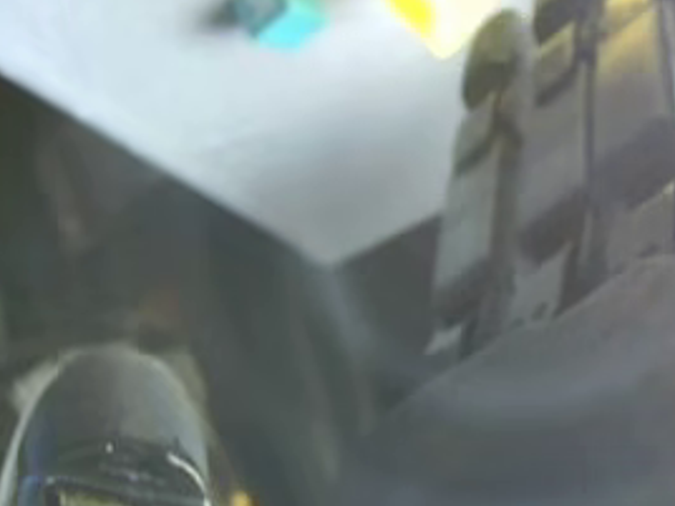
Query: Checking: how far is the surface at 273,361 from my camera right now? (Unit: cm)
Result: It's roughly 77.1 centimeters from the lens.
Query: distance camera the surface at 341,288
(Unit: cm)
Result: Estimated at 69.5 centimeters.
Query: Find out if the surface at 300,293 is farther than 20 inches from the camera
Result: yes
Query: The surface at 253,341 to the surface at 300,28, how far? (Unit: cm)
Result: approx 47.7 centimeters
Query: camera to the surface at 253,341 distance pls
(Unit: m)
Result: About 0.786 meters from the camera.
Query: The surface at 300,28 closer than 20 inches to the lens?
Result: yes
